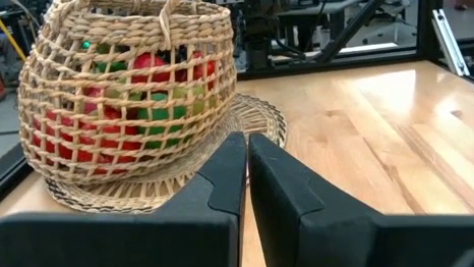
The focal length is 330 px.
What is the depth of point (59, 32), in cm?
37.8
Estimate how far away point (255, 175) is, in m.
0.090
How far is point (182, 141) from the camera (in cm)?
40.4
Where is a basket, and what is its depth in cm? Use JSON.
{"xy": [128, 74], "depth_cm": 36.2}
